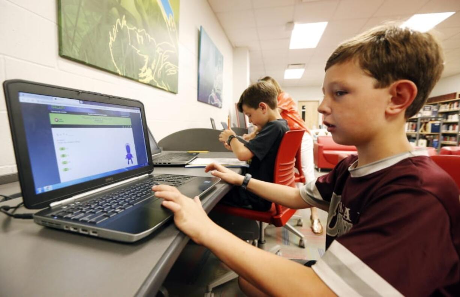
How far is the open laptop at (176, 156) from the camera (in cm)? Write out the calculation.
Edge pixels: (147, 129), (198, 155)
Physical size ≈ 30.7 cm
Apparent size = √((198 − 147)² + (155 − 129)²) = 57 px
Focal length ≈ 220 px
Depth = focal length × physical size / apparent size = 220 × 30.7 / 57 = 118.5 cm
